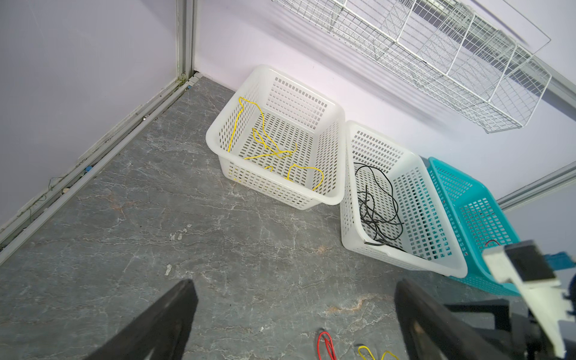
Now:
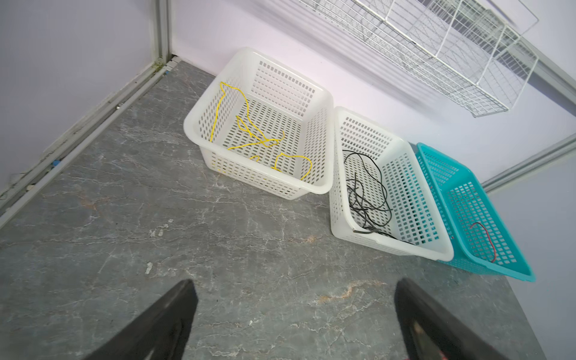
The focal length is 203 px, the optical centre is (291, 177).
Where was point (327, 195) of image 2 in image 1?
[337, 207]
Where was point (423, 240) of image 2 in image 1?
[435, 256]
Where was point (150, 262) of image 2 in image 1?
[169, 265]
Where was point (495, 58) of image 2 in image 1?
[507, 75]
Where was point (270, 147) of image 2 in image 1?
[283, 158]
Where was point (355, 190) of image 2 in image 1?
[365, 202]
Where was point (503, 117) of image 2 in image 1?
[517, 133]
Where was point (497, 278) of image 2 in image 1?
[516, 300]
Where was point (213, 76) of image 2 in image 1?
[232, 90]
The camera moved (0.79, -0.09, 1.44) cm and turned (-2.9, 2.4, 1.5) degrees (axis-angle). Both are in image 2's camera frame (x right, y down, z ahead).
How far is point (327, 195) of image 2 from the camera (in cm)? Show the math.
Match in image 1: (337, 207)
Lens distortion: small
Without the rotation = (337, 207) rotated by (2.9, -2.4, -1.5) degrees = (329, 195)
Disparity in x = 329 - 327 = 2 px, too small to triangulate
Depth ≈ 49.5 cm
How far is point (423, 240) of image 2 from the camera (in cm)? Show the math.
Match in image 1: (435, 256)
Lens distortion: small
Without the rotation = (435, 256) rotated by (2.9, -2.4, -1.5) degrees = (422, 239)
Disparity in x = 422 - 423 = -1 px, too small to triangulate
Depth ≈ 45.7 cm
